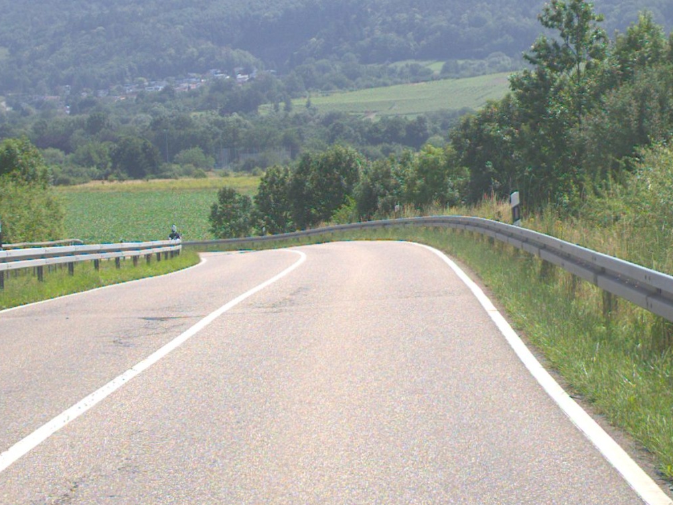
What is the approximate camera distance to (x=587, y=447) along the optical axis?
11.9 metres

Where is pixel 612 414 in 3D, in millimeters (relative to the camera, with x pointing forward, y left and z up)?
(13760, -1651, -963)

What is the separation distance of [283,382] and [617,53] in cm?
4449

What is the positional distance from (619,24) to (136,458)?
50487mm

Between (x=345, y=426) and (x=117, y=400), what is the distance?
2.53m

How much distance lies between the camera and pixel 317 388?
15.6m

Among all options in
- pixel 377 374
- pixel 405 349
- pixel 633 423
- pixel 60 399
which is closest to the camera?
pixel 633 423

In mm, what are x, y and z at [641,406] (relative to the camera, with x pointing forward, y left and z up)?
(13093, -1740, -875)

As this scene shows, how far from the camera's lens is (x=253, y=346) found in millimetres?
20499

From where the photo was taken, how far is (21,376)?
58.0 feet

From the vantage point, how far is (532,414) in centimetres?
1369

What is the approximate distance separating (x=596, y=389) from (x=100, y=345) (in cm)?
720

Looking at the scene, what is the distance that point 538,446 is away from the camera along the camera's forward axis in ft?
39.5

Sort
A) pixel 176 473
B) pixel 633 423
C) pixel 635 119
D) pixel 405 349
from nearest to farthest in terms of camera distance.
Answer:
pixel 176 473 → pixel 633 423 → pixel 405 349 → pixel 635 119

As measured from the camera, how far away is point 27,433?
13156mm

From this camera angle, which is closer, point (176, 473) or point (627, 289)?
point (176, 473)

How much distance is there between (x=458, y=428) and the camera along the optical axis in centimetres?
1312

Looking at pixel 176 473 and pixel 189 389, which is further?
pixel 189 389

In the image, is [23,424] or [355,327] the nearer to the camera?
[23,424]

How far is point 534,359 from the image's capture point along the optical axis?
17879 mm

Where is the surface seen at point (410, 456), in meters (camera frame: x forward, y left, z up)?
(11.72, -0.37, -1.03)

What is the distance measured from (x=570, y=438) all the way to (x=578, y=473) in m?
1.39

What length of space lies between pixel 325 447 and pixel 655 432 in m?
1.76
